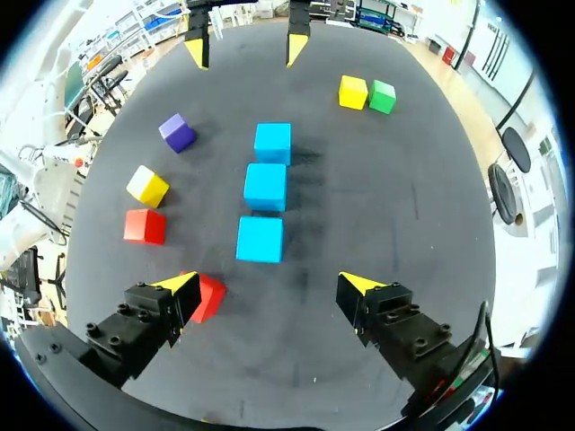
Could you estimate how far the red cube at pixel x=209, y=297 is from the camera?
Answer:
Approximately 11.7 cm.
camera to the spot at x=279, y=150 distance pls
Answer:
15.3 cm.
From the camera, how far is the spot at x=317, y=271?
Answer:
Looks like 14.5 cm.
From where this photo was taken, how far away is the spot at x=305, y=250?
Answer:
Estimated at 15.2 cm.
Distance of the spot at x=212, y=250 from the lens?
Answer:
It's 15.8 cm away.
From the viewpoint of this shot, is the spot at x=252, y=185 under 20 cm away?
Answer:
yes
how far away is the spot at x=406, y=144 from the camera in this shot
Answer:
Somewhere near 17.7 cm.
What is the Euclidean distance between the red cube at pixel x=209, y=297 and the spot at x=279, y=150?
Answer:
It comes to 12.7 cm.
